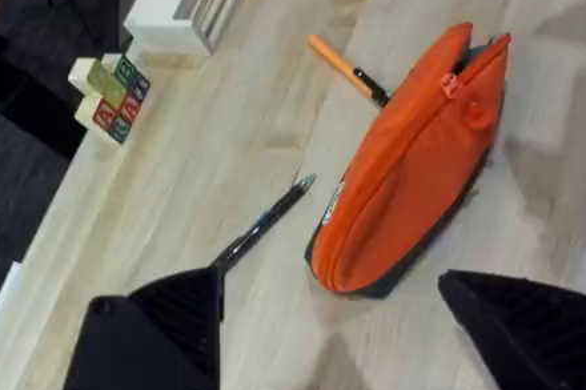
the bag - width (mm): 92
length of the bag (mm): 213
